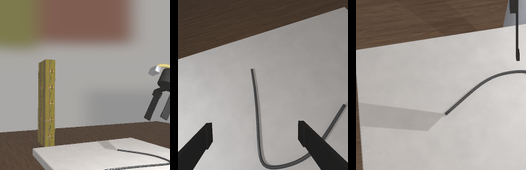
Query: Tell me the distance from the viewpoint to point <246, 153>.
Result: ~26.9 cm.
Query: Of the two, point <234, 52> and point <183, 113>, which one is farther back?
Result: Point <234, 52>.
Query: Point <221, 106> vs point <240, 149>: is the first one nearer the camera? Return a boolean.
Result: False
